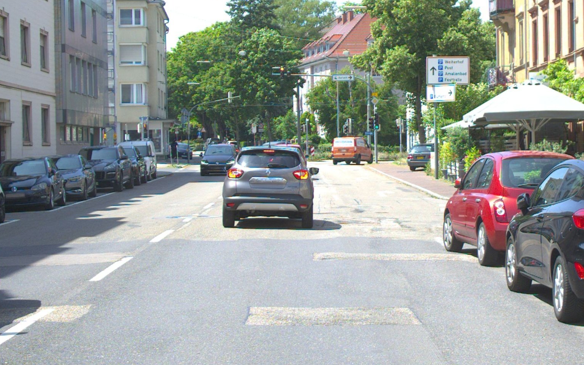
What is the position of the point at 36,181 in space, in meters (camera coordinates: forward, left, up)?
(34.71, 6.76, 0.02)

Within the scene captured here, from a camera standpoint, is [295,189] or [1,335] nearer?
[1,335]

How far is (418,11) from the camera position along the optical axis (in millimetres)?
79560

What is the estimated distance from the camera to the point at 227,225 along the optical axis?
25.1m

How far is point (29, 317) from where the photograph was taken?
11941mm

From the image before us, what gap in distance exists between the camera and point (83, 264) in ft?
58.0

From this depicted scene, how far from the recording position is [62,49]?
5554 cm

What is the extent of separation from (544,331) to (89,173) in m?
30.7

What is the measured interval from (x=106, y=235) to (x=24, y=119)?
25.4 meters

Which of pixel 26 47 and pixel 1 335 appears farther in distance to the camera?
pixel 26 47

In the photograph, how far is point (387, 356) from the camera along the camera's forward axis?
9.67 metres

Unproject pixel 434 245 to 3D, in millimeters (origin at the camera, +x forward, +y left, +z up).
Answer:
(20496, -2239, -981)

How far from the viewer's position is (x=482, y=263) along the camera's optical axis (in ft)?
57.5

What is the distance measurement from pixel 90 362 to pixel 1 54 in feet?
120

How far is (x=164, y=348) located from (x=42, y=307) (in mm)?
3029

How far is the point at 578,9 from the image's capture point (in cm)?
4666

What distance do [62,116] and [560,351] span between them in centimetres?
4729

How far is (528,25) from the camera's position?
59106mm

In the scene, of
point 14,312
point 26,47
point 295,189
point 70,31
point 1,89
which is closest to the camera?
point 14,312

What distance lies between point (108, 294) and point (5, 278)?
3.53ft

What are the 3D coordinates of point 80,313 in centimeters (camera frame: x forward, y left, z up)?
(1214, 196, -120)

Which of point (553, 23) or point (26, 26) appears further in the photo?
point (553, 23)

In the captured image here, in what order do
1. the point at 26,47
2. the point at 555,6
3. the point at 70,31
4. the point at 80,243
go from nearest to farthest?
1. the point at 80,243
2. the point at 26,47
3. the point at 555,6
4. the point at 70,31
